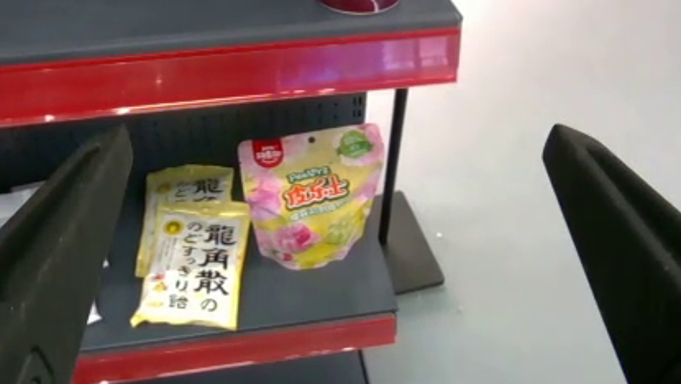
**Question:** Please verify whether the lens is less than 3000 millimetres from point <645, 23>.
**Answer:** yes

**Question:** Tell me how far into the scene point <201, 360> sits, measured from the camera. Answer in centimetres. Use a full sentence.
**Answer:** Point <201, 360> sits 70.2 centimetres from the camera.

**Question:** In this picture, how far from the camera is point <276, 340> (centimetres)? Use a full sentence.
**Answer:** The z-distance from the camera to point <276, 340> is 70.9 centimetres.

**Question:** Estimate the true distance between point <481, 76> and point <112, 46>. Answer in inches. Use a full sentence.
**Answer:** distance from point <481, 76> to point <112, 46> is roughly 68.6 inches

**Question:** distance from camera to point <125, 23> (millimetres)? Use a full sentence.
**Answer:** The camera is separated from point <125, 23> by 369 millimetres.

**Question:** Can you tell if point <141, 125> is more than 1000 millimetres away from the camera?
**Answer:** no

